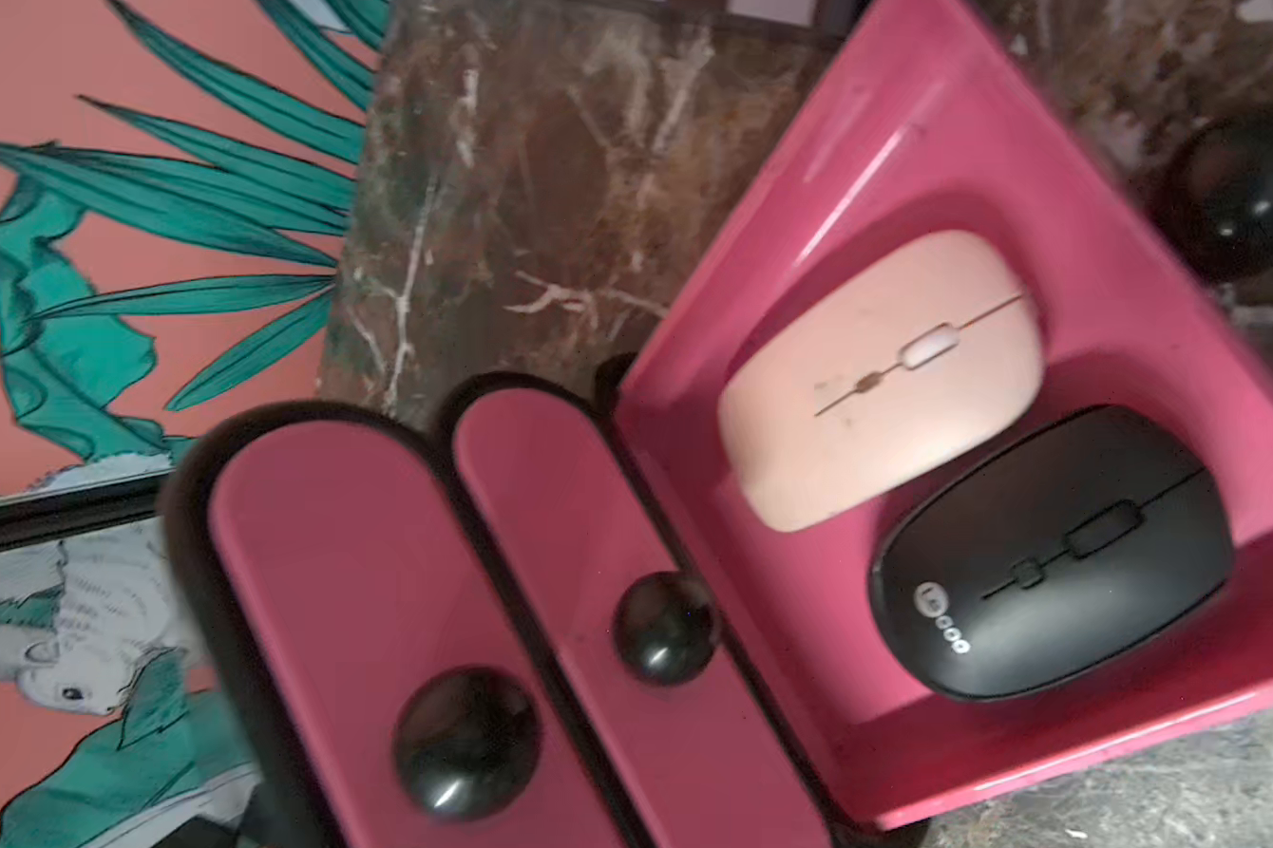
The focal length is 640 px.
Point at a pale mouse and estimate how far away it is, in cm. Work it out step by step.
Pixel: (898, 373)
Edge pixels: (732, 470), (1028, 292)
Span in pixels = sqrt((1028 - 732)**2 + (470 - 292)**2) = 345 px
Real span ~ 10.7 cm
Depth = focal length * real span / span in pixels = 640 * 10.7 / 345 = 19.8 cm
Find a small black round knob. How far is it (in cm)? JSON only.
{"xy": [467, 733], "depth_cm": 13.1}
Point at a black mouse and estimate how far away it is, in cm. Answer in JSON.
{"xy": [1069, 547], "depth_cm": 16.3}
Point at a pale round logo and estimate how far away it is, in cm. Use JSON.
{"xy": [930, 594], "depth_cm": 18.3}
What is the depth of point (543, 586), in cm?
18.1
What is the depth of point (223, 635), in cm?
13.7
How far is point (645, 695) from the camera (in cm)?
18.3
